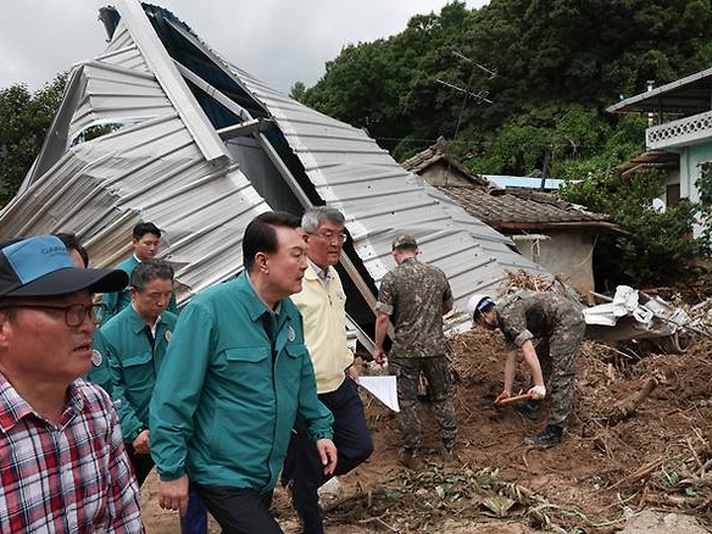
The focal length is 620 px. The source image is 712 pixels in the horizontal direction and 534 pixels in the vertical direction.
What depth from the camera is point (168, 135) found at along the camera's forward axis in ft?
23.4

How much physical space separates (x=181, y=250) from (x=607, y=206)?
10.2m

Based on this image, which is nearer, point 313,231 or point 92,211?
point 313,231

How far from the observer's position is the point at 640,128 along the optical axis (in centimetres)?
2527

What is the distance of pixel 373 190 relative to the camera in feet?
26.1

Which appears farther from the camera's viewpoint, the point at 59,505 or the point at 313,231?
the point at 313,231

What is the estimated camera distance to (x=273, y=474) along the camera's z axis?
2428 millimetres

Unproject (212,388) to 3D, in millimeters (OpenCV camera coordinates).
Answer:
(-547, 464, 2361)

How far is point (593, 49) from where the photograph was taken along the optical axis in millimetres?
29087

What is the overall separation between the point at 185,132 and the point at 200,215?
1230mm

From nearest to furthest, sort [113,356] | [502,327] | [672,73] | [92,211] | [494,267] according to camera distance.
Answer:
[113,356]
[502,327]
[92,211]
[494,267]
[672,73]

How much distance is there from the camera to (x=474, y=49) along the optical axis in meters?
32.4

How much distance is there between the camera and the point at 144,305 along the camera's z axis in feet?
10.6

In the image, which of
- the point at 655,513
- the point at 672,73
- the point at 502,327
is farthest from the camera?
the point at 672,73

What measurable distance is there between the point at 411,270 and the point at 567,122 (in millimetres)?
26163

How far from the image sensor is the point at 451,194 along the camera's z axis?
1407 cm

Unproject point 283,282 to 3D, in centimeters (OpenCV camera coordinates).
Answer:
(-29, 6, 244)

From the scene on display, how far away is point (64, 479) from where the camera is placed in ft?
4.75

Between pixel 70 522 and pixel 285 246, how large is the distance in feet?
4.15

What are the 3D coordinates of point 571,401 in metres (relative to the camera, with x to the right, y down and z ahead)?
(1.78, 1.11, 5.10)

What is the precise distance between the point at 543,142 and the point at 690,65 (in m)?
6.61

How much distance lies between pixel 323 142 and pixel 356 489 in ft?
16.4

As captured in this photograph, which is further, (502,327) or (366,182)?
(366,182)
